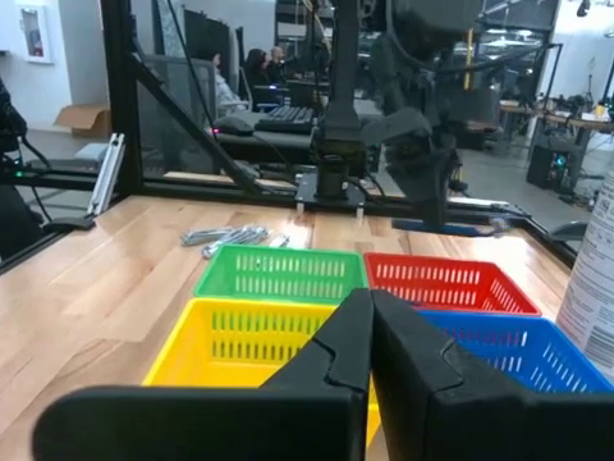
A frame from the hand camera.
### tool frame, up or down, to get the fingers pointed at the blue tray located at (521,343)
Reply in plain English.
In the gripper's frame, the vertical direction toward the blue tray located at (521,343) is down.

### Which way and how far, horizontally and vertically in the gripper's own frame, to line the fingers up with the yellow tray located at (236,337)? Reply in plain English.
The gripper should go 9.5 centimeters to the left and 14.5 centimeters down.

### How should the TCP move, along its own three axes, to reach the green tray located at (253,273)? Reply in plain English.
The hand-frame displacement from the fingertips to the green tray located at (253,273) is 10.1 centimeters to the left, 14.2 centimeters down and 30.9 centimeters forward.

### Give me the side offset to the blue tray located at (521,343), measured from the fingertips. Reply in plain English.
That's 14.9 centimeters to the right.

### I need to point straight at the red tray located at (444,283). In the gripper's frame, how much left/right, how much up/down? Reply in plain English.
In the gripper frame, pointing the fingers straight at the red tray located at (444,283) calls for a shift of 10.9 centimeters to the right and 16.0 centimeters down.

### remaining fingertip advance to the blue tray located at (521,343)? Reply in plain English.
Looks like 20.7 centimeters.

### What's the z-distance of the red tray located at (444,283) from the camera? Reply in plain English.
46.4 centimeters, roughly.

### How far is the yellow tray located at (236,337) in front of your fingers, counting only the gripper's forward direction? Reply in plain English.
Looks like 19.5 centimeters.

